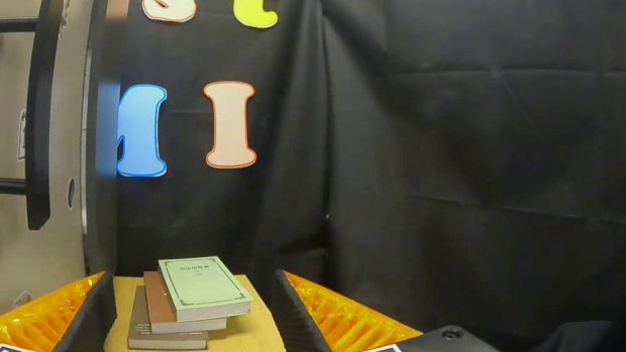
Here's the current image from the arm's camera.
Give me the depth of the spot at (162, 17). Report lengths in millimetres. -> 759mm.
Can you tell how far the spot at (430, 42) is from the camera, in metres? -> 0.739m.
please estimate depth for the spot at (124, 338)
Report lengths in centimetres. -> 49.1cm.
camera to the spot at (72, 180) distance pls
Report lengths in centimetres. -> 29.3cm.
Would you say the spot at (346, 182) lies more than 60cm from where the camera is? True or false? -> True.
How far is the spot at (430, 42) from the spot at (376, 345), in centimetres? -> 82.8cm.
